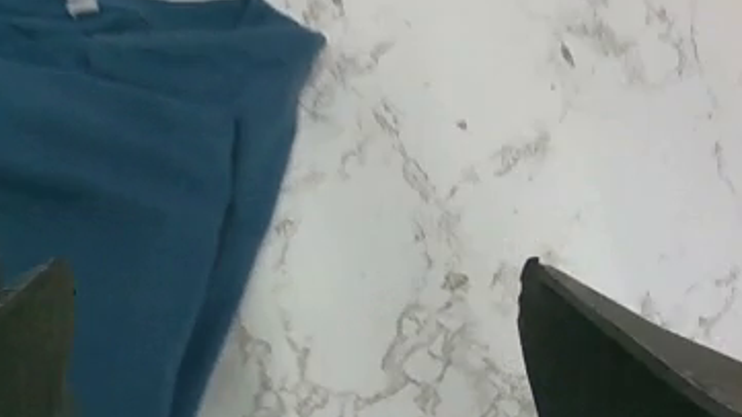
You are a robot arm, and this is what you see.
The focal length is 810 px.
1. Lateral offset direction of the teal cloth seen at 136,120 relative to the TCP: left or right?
left
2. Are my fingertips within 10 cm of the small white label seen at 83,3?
No.
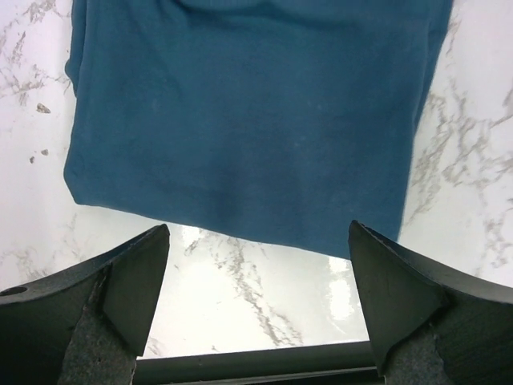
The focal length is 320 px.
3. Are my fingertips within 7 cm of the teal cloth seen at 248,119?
No.
